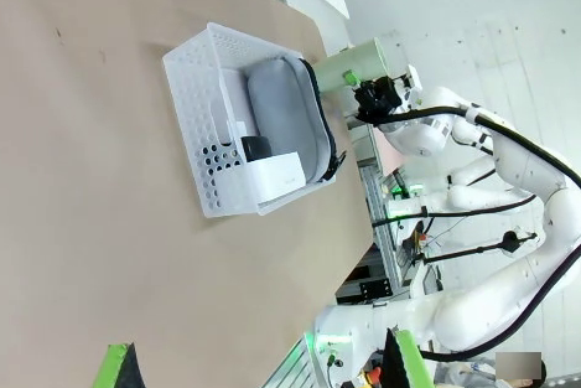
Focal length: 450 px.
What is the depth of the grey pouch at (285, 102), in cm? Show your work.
Physical size ≈ 18.9 cm
Edges: (268, 59), (317, 181)
Size in the image = √((317 − 268)² + (181 − 59)²) = 131 px
Distance = focal length × physical size / size in the image = 450 × 18.9 / 131 = 64.9 cm
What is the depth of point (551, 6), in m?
2.081
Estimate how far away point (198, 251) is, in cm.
48.4
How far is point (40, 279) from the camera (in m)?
0.312
